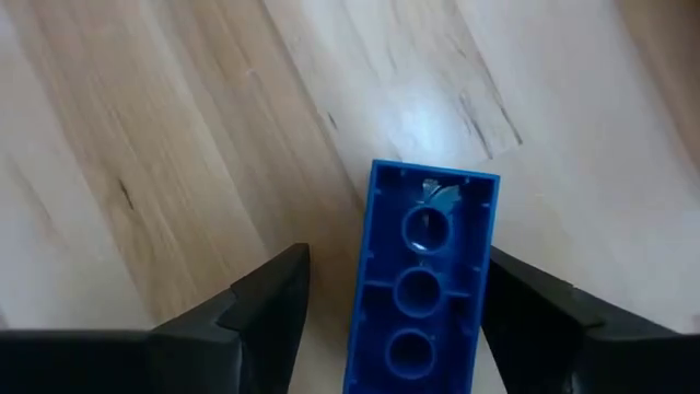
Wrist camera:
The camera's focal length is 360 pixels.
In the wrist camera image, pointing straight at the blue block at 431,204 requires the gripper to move up.
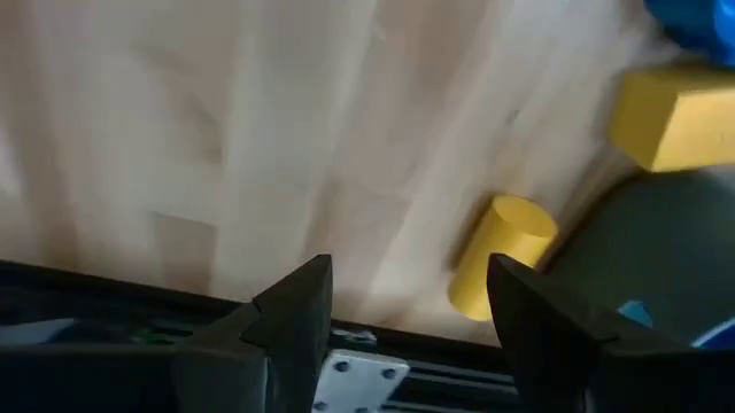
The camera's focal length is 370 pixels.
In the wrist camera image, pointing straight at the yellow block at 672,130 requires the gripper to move up.
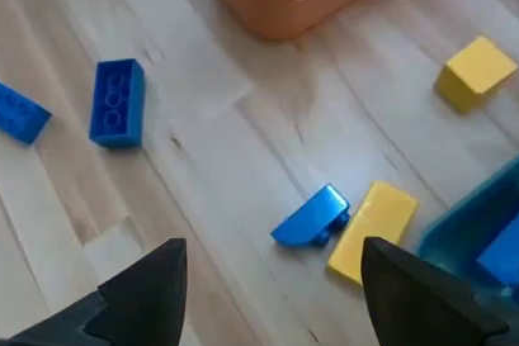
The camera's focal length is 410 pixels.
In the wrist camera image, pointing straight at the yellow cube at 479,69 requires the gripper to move up.
